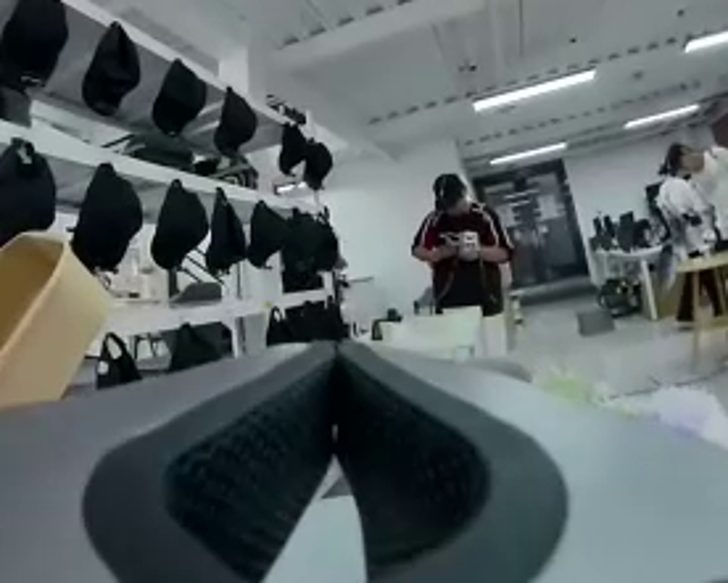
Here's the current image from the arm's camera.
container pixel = column 1, row 328
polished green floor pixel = not visible
